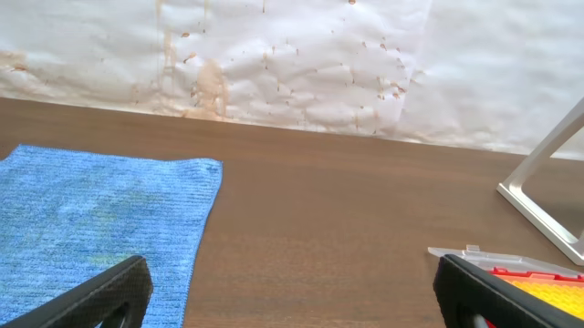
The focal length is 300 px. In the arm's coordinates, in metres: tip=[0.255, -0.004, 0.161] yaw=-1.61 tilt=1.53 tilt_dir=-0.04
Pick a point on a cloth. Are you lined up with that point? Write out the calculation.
Cloth: pixel (91, 227)
Where the gripper would land if lowered straight down: below the image
Error right in the image ≈ -0.203 m
Error up in the image ≈ 0.165 m
Image right, in the arm's axes = (cos(yaw), sin(yaw)) = (cos(-1.61), sin(-1.61)) = (-0.039, -0.999)
Image up, in the arm's axes = (-sin(yaw), cos(yaw)) = (0.999, -0.039)
Move = error right × image right + error up × image up = -0.203 × (-0.039, -0.999) + 0.165 × (0.999, -0.039) = (0.173, 0.196) m
New position = tip + move = (0.255, -0.004) + (0.173, 0.196) = (0.428, 0.192) m
Distance to move = √(0.173² + 0.196²) = 0.261 m
Lined up (within 0.02 m)? 0.261 ≥ 0.02, so no
